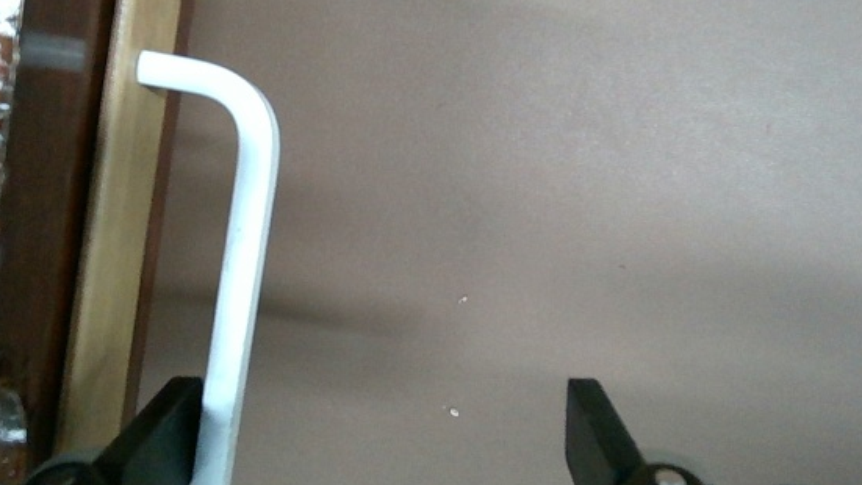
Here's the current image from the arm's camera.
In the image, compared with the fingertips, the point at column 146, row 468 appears lower.
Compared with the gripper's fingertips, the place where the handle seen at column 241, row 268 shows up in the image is higher.
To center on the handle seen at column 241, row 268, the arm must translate left.
